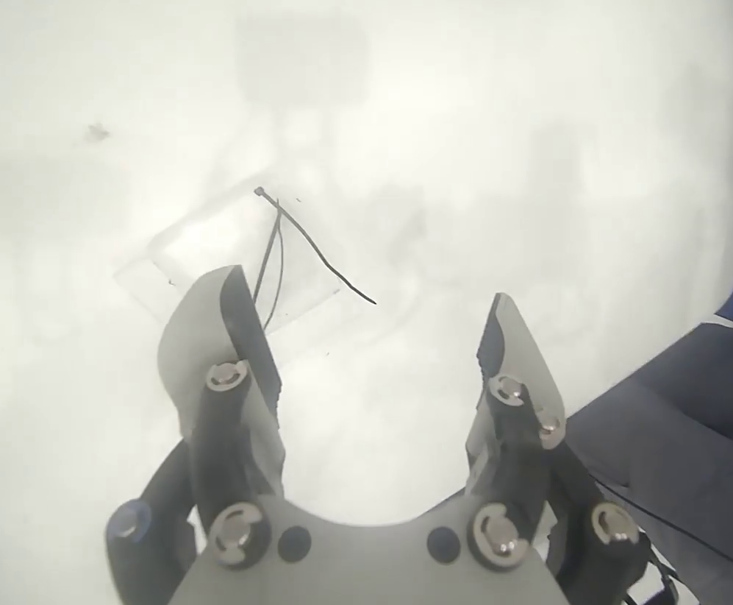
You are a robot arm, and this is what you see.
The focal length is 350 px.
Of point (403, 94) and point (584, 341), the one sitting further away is point (584, 341).
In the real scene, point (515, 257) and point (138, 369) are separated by 283 millimeters, point to point.
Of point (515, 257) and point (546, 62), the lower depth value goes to point (546, 62).
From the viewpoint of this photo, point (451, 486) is 360 millimeters away.
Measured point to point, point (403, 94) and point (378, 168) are 46 millimeters apart.
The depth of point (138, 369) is 229 millimeters.
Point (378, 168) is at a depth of 222 millimeters.
